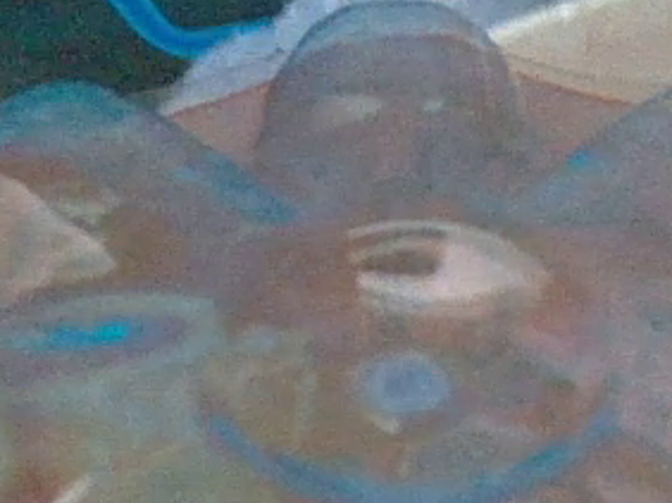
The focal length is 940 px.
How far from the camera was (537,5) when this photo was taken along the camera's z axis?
0.154 metres

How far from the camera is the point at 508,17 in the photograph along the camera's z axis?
0.511ft

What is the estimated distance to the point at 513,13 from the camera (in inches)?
6.12

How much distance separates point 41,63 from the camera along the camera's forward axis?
0.438 metres

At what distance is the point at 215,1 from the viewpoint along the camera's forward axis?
38.5 centimetres
